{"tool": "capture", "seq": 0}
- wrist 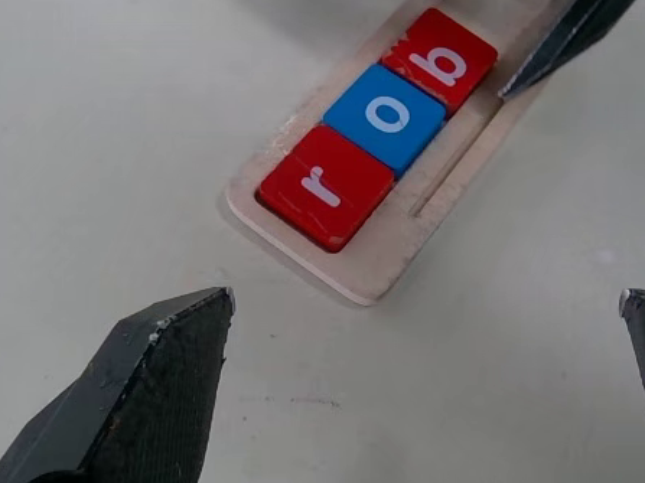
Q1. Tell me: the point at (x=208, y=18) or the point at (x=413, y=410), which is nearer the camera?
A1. The point at (x=413, y=410).

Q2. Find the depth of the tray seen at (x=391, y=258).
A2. 17.3 centimetres.

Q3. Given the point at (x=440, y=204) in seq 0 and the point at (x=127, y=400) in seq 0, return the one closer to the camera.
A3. The point at (x=127, y=400) in seq 0.

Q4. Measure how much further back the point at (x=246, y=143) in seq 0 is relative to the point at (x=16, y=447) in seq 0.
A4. 12.9 centimetres.

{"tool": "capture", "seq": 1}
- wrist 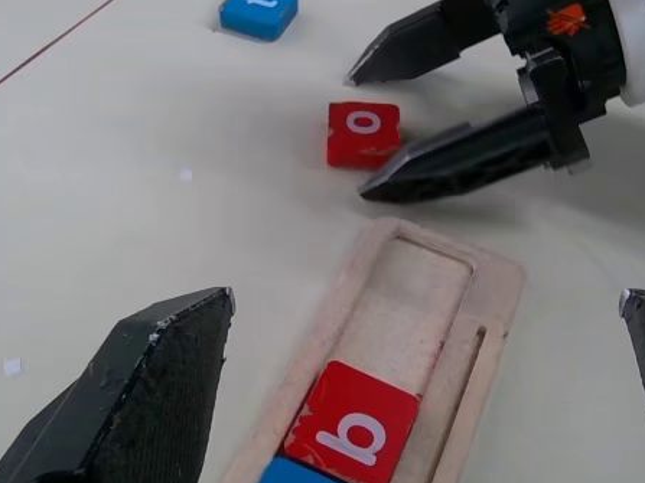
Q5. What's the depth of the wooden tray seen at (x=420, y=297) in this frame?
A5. 19.9 centimetres.

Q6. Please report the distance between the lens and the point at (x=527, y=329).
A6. 19.3 centimetres.

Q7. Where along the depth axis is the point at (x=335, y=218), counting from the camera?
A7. 22.1 centimetres.

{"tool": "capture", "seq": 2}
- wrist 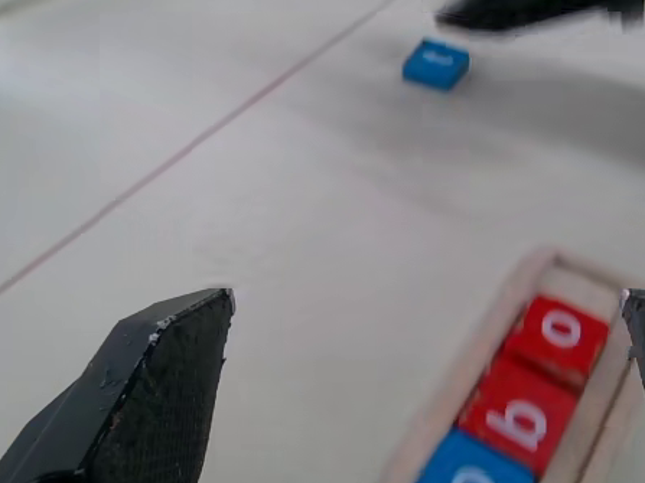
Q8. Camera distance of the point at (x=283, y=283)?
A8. 24.0 centimetres.

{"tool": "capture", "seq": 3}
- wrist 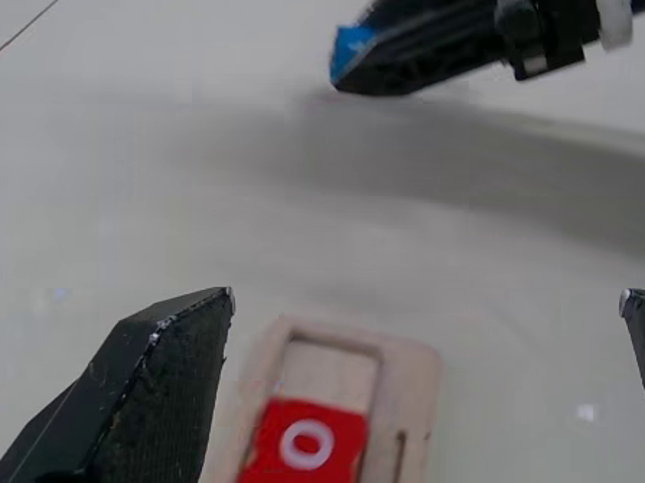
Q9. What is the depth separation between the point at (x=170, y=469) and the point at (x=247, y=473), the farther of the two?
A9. 8.2 centimetres.

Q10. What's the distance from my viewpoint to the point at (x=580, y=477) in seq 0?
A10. 14.9 centimetres.

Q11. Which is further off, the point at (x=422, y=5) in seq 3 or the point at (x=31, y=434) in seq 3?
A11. The point at (x=422, y=5) in seq 3.

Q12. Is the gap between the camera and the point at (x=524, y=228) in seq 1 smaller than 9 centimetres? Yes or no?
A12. No.

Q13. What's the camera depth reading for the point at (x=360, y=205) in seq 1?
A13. 22.6 centimetres.

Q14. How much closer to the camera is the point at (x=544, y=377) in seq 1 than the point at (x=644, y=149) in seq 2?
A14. 9.6 centimetres.

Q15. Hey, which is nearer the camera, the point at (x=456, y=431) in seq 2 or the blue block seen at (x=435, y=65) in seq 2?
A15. The point at (x=456, y=431) in seq 2.

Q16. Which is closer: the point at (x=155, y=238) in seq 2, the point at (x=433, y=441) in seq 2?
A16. The point at (x=433, y=441) in seq 2.

